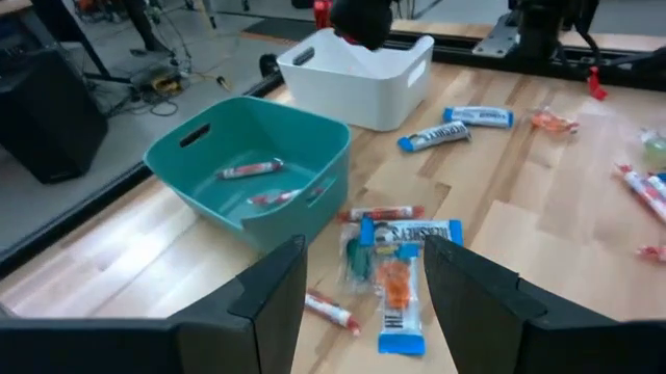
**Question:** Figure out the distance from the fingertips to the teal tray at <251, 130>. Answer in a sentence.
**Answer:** The teal tray at <251, 130> is located 35.9 cm from the end effector's fingertips.

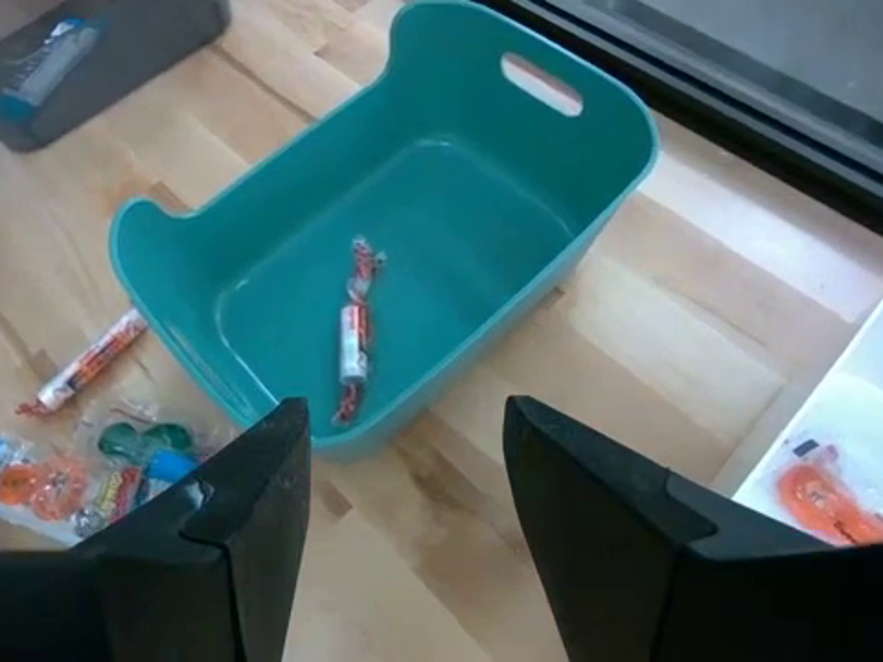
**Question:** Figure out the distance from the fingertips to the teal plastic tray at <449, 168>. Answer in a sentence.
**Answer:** The teal plastic tray at <449, 168> is located 24.6 cm from the end effector's fingertips.

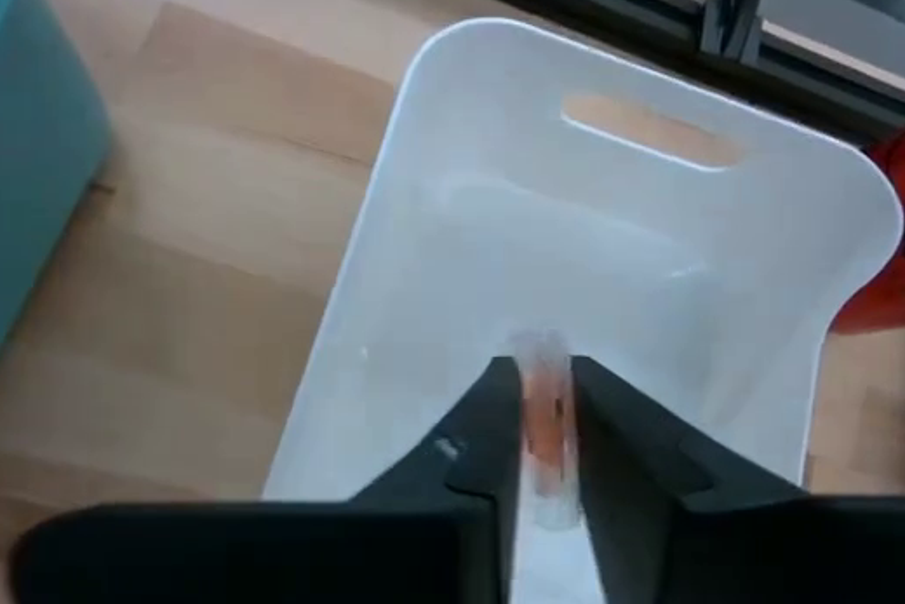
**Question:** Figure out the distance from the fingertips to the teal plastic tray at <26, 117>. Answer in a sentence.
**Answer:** The teal plastic tray at <26, 117> is located 14.6 cm from the end effector's fingertips.

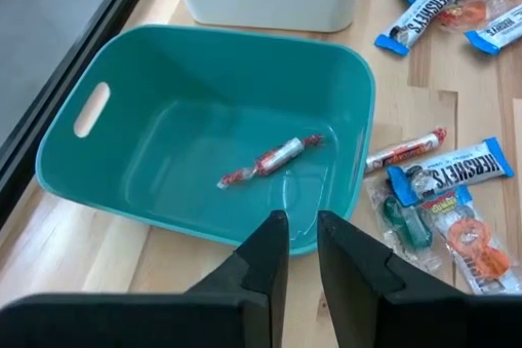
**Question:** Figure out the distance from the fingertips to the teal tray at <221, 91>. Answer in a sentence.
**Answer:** The teal tray at <221, 91> is located 20.9 cm from the end effector's fingertips.

